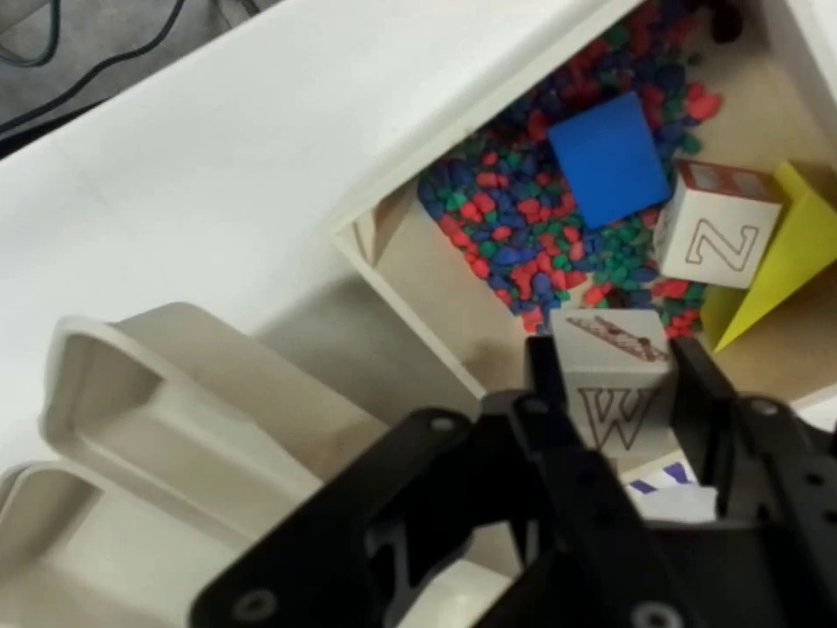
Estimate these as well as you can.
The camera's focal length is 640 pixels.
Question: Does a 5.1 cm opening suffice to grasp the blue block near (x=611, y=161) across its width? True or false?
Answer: true

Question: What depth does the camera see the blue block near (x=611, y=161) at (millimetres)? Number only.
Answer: 200

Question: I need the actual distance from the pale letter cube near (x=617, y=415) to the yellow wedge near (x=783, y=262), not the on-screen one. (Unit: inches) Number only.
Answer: 3.3

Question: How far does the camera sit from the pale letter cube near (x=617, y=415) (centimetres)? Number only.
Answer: 16.6

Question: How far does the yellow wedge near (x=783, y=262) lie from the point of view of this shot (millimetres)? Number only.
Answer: 204

